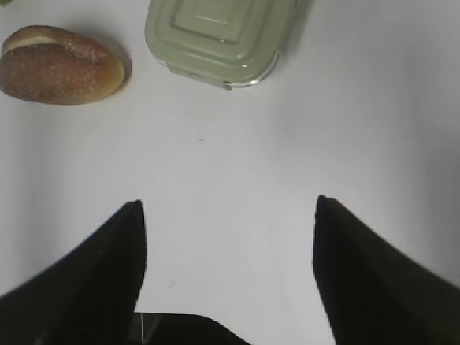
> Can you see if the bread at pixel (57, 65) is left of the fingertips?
yep
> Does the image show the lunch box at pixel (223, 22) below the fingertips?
nope
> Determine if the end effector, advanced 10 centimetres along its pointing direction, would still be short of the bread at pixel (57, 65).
yep
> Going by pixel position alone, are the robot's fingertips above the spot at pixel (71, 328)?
yep
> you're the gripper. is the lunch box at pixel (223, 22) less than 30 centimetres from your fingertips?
yep
